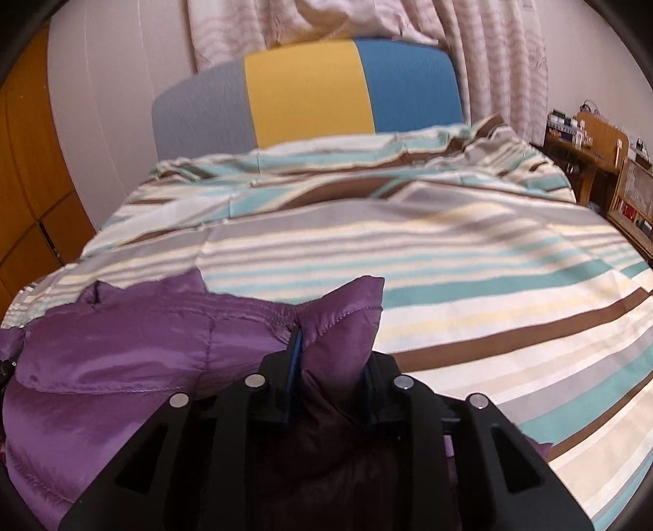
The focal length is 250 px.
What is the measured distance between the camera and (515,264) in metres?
0.181

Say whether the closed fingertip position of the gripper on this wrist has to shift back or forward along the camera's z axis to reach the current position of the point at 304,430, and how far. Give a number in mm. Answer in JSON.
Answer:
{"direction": "back", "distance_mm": 39}

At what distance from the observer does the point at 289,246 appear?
0.786 ft

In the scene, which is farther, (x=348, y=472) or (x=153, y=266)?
(x=153, y=266)

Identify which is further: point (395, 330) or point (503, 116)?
point (503, 116)

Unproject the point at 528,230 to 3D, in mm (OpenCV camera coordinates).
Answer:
(195, -42, 183)

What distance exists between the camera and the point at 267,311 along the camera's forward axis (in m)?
0.153

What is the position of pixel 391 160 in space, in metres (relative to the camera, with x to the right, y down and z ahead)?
(0.191, -0.332, 0.669)

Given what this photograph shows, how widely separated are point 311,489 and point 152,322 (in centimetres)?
13.7

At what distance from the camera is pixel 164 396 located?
108mm

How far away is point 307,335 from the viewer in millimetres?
113

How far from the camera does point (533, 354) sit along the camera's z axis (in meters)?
0.120

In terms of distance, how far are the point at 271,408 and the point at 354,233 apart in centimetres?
19.3

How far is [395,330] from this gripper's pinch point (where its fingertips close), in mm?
53

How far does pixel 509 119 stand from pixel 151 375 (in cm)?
136.9

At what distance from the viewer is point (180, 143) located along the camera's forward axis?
0.670m

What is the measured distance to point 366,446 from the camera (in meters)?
0.084

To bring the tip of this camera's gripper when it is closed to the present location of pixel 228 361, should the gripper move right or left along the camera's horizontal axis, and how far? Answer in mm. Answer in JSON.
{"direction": "left", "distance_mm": 56}

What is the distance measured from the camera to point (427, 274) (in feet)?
0.624

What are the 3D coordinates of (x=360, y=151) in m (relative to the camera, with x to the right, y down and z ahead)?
(0.102, -0.370, 0.697)

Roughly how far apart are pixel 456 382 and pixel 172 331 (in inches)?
6.91

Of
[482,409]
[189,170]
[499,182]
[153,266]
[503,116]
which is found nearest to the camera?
[482,409]

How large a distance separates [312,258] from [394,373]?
15.0 centimetres

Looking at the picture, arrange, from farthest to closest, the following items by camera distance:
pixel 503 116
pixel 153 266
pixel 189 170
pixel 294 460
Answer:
pixel 503 116 > pixel 189 170 > pixel 153 266 > pixel 294 460

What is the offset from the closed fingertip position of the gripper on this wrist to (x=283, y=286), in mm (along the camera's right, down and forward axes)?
(-36, -27, 74)

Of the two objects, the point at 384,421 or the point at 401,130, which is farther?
the point at 401,130

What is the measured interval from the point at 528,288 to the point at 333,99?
0.766 metres
